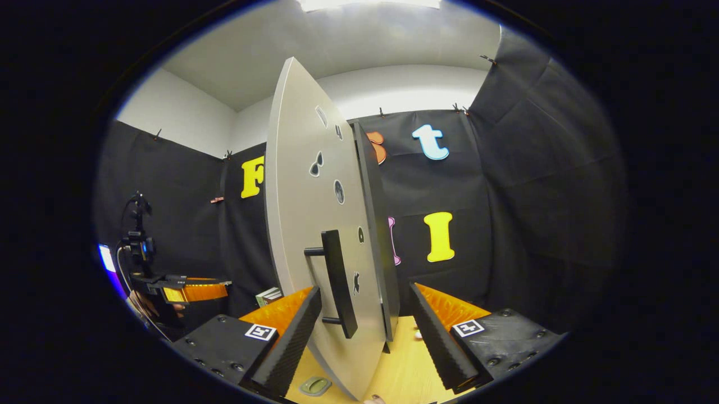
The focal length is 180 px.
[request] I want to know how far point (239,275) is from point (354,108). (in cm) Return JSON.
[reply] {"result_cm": 149.1}
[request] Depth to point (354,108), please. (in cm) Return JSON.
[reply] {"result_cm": 110.7}
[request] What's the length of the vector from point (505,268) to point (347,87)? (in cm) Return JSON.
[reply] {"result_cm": 181.1}
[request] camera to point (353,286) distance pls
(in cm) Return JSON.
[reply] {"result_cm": 27.1}
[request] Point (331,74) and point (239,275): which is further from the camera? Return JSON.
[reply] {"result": "point (331,74)"}
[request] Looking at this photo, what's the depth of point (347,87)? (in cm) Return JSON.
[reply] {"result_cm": 116.9}
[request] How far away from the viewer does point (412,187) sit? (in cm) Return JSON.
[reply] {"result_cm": 94.3}
